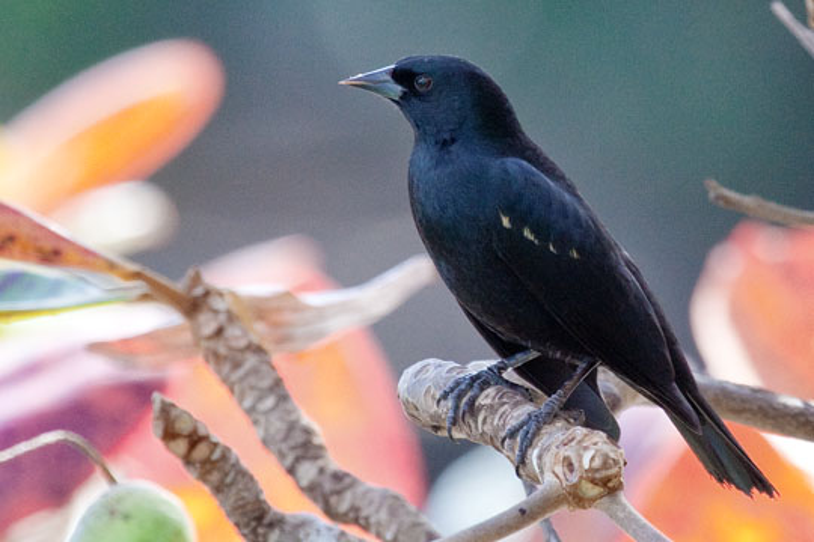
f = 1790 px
Prompt: Give an estimate of the distance between the black bird located at x=540, y=264 and the spot at x=88, y=283. Tell me briefly.
Response: I get 16.8 centimetres.

Prompt: Give an estimate of the distance between the spot at x=243, y=380 and the spot at x=471, y=166. Tell me briefly.
Response: I get 15.7 centimetres.

Prompt: Which one is deeper in the image, the spot at x=85, y=283 or the spot at x=471, y=166? Tell me briefly.
Response: It's the spot at x=471, y=166.

